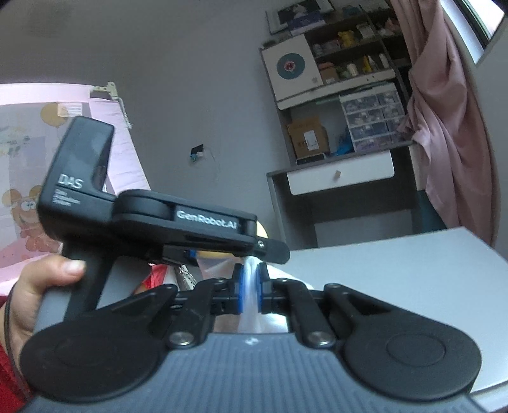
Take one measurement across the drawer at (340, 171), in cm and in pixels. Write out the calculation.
Actual size ≈ 12.4 cm
Edges: (338, 160), (343, 186)
Apparent size = sqrt((343 - 338)^2 + (186 - 160)^2) = 26 px
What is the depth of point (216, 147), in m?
2.050
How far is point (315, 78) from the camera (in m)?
1.321
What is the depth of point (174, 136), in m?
2.291
